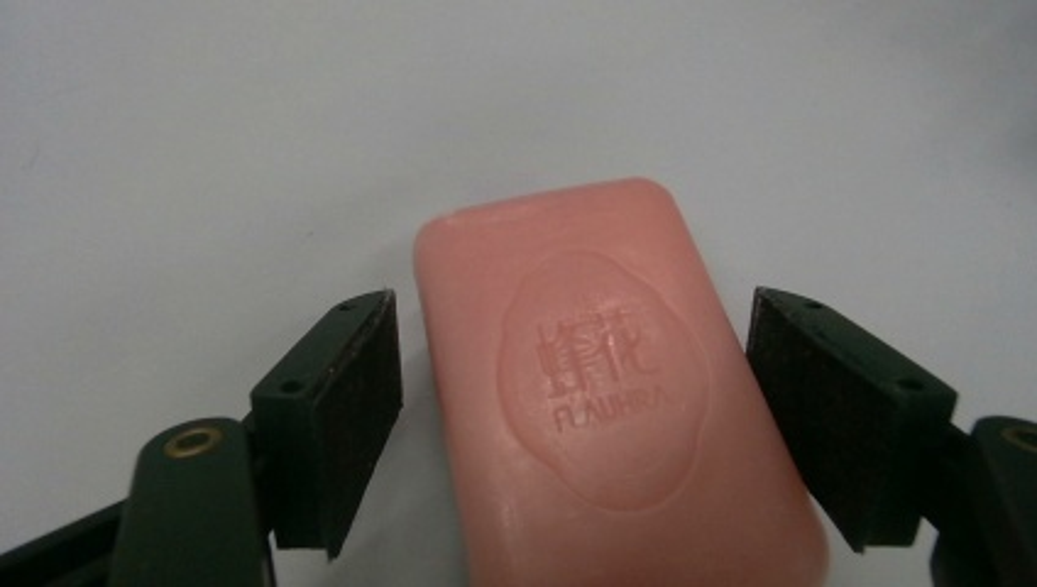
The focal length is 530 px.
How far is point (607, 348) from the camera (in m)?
0.086
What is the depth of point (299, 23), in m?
0.164
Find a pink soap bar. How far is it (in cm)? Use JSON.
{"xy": [627, 483], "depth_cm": 7.7}
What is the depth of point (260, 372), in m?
0.113
